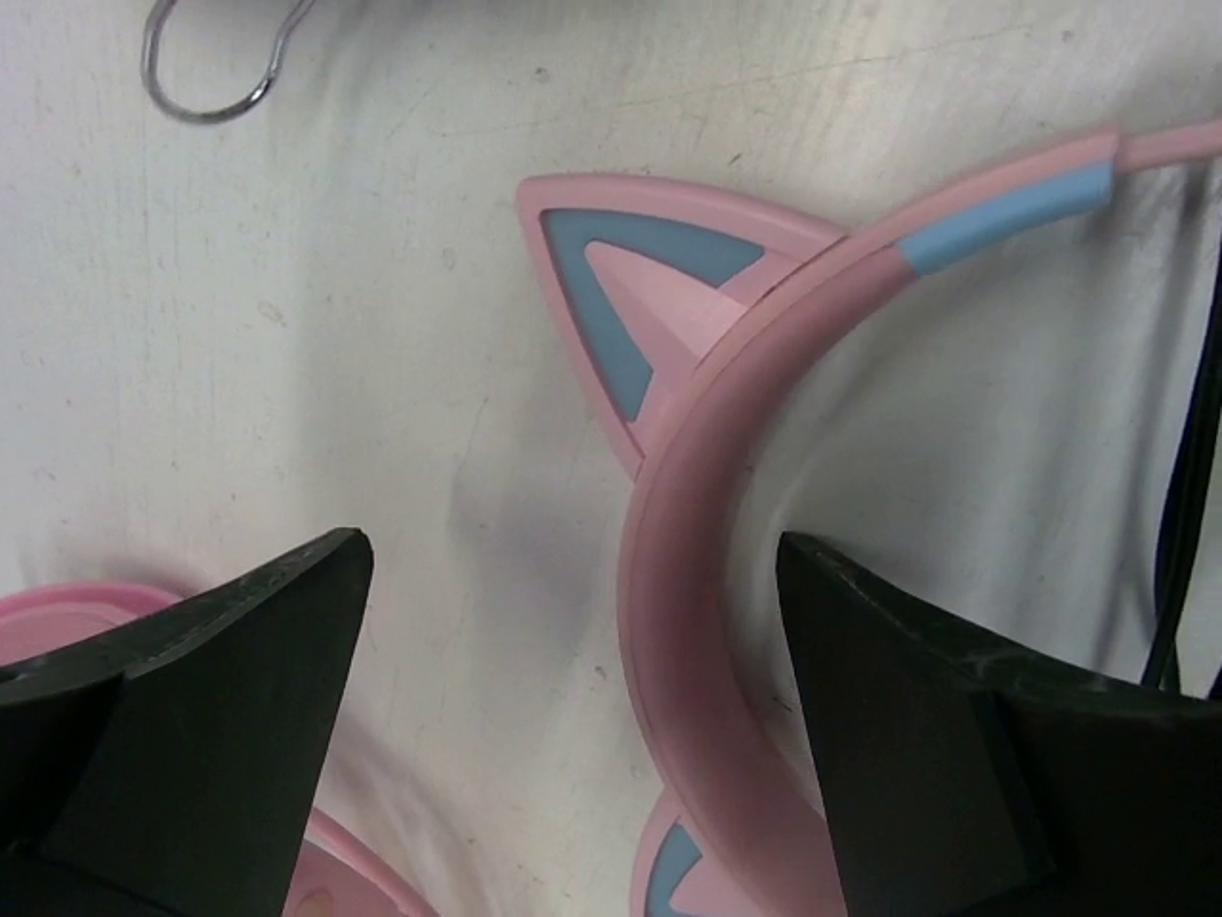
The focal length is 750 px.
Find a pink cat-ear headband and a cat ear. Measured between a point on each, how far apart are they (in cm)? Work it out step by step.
Pink cat-ear headband: at (697, 300), depth ≈ 11.1 cm
Cat ear: at (652, 266), depth ≈ 11.3 cm
Difference in the image plane ≈ 0.9 cm
Depth difference = 11.3 - 11.1 = 0.2 cm
Straight-line distance = √(difference in the image plane² + depth difference²) = √(0.9² + 0.2²) = 0.9 cm
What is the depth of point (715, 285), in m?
0.109
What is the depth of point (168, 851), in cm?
8.3
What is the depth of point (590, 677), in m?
0.188
